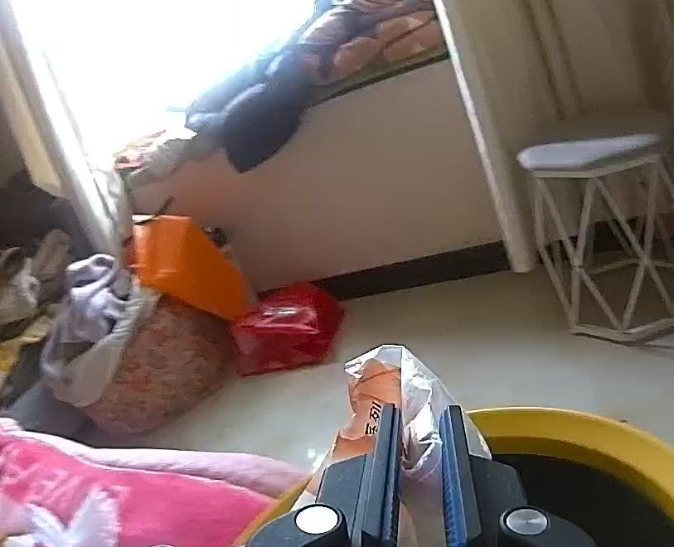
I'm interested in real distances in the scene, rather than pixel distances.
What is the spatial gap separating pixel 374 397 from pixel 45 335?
1853 millimetres

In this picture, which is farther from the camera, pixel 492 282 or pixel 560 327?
pixel 492 282

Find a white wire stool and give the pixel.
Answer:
(615, 241)

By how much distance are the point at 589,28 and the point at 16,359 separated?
6.610ft

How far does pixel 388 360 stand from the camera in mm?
153

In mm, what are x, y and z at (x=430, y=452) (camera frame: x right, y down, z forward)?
(22, 43, 115)

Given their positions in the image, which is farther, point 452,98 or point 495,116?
point 452,98

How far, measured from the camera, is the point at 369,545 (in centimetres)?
7.6

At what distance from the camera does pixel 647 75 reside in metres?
0.961

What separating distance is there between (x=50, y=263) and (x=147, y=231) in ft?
1.811

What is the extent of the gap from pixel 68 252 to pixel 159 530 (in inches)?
69.20

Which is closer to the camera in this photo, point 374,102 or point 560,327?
point 560,327

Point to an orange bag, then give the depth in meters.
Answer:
(183, 264), 1.543 meters

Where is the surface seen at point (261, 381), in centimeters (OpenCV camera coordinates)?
(-23.6, 32.6, 152.6)

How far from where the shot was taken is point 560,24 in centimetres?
99.1

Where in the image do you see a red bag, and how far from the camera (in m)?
(288, 326), 1.525 m

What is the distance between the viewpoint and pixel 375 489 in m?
0.087

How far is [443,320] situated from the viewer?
139.2cm

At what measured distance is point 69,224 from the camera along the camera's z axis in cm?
181.9

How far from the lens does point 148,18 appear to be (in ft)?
7.445

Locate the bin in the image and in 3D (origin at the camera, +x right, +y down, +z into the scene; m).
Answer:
(672, 464), at (0.150, 0.088, 0.183)
